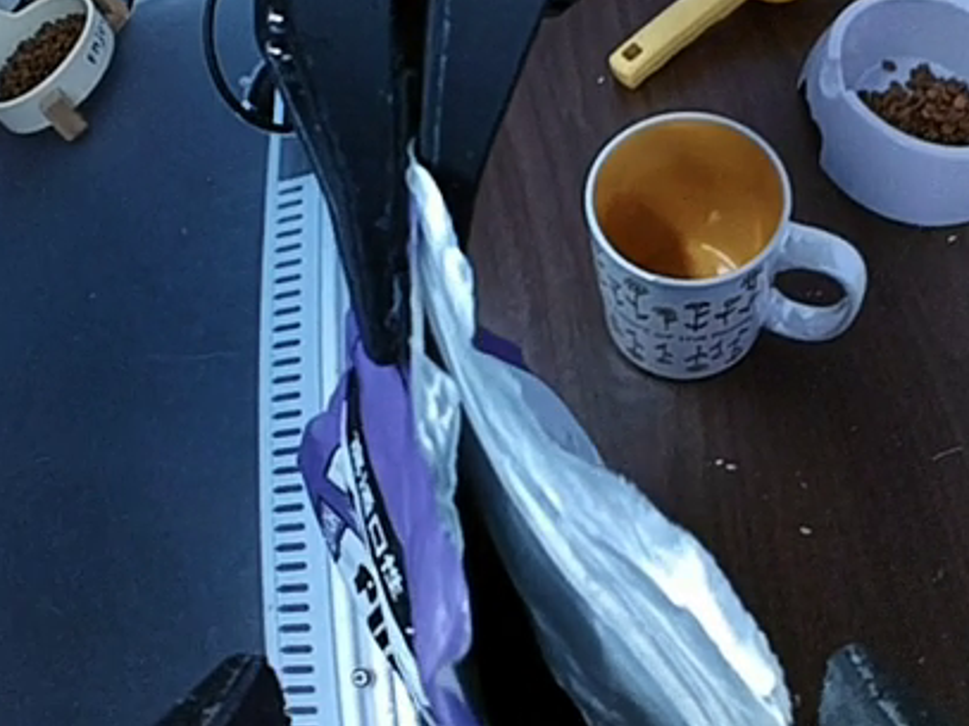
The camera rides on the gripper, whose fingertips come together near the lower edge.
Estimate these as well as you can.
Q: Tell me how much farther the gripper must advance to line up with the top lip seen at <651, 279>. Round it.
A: 9 inches more.
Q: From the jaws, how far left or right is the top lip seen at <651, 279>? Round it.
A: Roughly 2 inches to the right.
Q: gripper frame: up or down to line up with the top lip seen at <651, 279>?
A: Move down.
